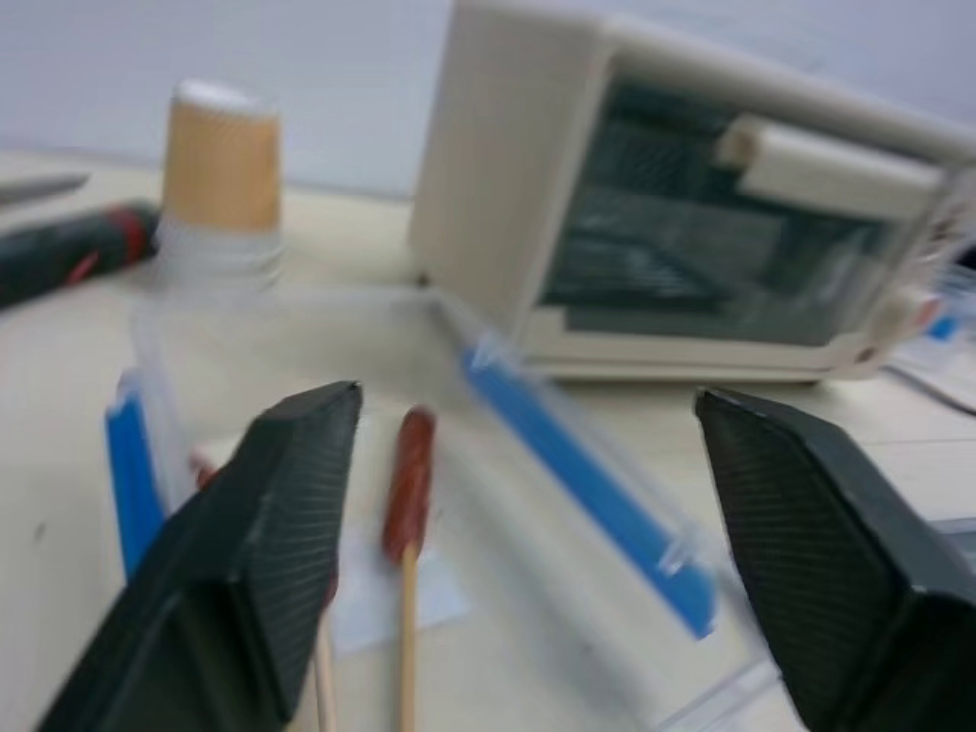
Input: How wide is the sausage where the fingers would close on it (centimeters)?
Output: 1.6
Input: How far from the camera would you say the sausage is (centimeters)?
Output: 21.9
